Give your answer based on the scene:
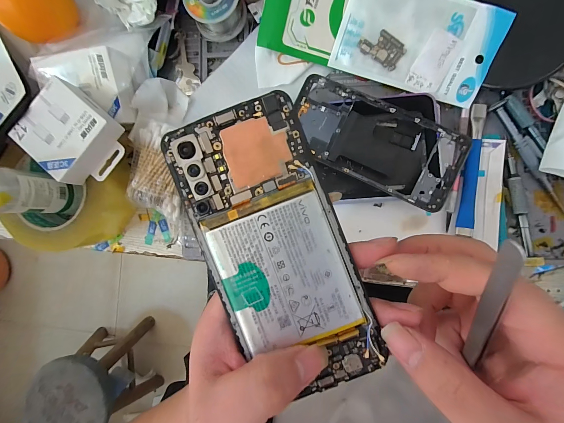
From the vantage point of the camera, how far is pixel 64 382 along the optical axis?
2.584 ft

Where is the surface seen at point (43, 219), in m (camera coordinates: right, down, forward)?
(-0.253, 0.008, 0.281)

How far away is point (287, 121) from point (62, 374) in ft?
3.495

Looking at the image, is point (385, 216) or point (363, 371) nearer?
point (363, 371)

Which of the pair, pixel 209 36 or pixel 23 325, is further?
pixel 23 325

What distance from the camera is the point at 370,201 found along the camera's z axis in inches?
10.23

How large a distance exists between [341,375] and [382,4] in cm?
29.8

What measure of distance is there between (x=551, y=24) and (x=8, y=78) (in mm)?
495

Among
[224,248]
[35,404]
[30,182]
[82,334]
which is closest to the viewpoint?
[224,248]

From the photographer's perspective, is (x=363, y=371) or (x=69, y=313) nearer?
(x=363, y=371)

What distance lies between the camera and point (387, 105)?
0.800 ft

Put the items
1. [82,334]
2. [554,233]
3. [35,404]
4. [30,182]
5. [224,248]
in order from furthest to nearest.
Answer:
[82,334] > [35,404] > [554,233] > [30,182] > [224,248]

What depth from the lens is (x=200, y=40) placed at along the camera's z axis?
28.7 centimetres

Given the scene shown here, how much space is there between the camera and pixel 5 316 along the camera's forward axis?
1.159 metres

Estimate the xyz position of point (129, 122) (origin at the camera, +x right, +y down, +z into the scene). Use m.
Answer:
(-0.156, -0.092, 0.272)

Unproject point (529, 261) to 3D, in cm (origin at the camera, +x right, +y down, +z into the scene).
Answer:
(22.3, 4.5, 23.8)

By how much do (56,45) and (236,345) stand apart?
32.4cm

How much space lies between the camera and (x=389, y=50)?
25.0 centimetres

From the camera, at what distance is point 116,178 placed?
0.265 meters

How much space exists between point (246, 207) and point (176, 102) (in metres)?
0.208

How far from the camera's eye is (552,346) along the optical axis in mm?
111

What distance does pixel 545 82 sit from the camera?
249mm

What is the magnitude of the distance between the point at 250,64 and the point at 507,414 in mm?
318
